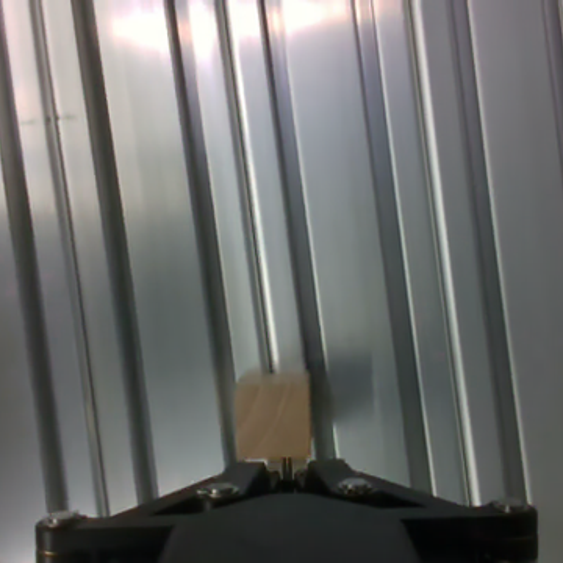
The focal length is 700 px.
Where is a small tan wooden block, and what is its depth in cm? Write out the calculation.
Pixel: (272, 393)
Edges: (235, 415), (308, 415)
Apparent size = 308 - 235 = 73 px
Actual size ~ 3.0 cm
Depth = focal length * actual size / apparent size = 700 * 3.0 / 73 = 28.8 cm
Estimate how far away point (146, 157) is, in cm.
31.1
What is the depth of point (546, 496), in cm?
30.9
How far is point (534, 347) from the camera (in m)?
0.31
